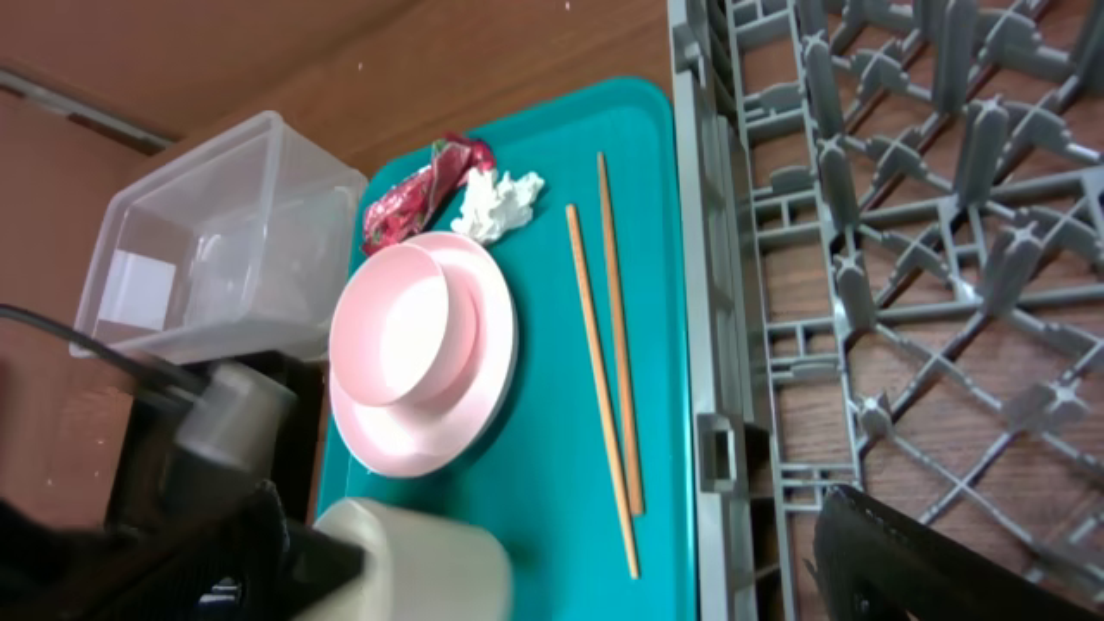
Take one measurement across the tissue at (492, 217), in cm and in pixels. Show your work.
Physical span ≈ 5.6 cm
Edge pixels: (483, 244), (508, 172)
Span in pixels = sqrt((508 - 483)^2 + (244 - 172)^2) = 76 px
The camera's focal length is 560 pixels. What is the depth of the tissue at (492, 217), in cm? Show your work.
Depth = focal length * physical span / span in pixels = 560 * 5.6 / 76 = 41.3 cm
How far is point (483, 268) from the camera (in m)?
0.407
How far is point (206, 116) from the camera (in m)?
0.820
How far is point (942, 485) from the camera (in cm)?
24.6
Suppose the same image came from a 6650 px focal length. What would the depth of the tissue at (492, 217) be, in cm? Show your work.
Depth = focal length * physical span / span in pixels = 6650 * 5.6 / 76 = 490.0 cm
